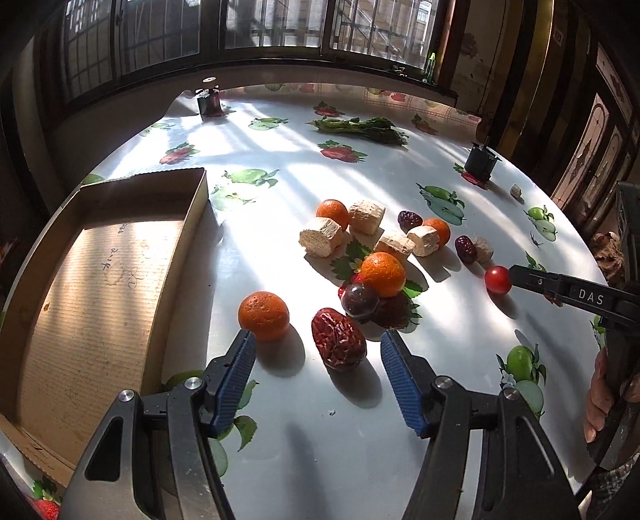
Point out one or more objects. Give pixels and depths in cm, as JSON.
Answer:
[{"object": "dark plum", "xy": [359, 300], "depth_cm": 16.7}]

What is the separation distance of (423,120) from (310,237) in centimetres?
60.6

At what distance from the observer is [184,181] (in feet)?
0.74

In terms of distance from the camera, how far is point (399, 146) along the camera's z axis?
16.40 inches

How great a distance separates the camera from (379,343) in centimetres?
16.5

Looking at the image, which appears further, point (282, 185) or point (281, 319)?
point (282, 185)

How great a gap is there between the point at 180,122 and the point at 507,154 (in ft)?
4.96

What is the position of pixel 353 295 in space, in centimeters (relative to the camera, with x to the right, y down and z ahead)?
(2.4, 1.8, 16.9)

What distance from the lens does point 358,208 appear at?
217mm

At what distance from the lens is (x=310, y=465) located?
0.358 feet

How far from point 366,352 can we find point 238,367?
8.1cm

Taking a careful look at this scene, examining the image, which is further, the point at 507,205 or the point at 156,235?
the point at 507,205

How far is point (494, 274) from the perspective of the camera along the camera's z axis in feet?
0.64

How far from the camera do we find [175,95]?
88.4cm

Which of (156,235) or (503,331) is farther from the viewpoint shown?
(156,235)

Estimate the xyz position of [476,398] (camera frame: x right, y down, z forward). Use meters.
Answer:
(0.057, 0.047, 0.066)

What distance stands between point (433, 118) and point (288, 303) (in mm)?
678

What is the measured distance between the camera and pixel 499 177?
1.405 feet
